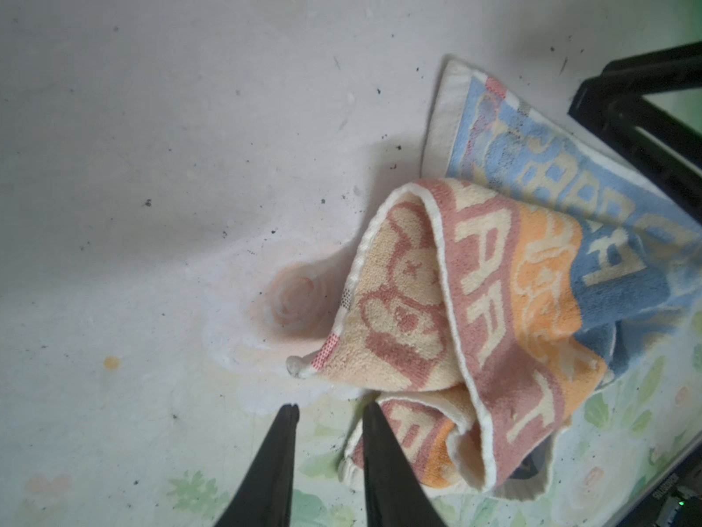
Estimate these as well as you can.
The depth of the surface at (121, 283) is 0.123 m.
The range from the camera to the surface at (599, 455) is 0.319 m.
The camera is separated from the surface at (293, 134) by 0.139 m.
Of the surface at (184, 294) and the surface at (442, 406), the one with the larger depth is the surface at (442, 406).
The surface at (495, 229) appears at a camera distance of 0.171 m.
As the crow flies, the surface at (184, 294) to the surface at (495, 229) is 0.165 m.
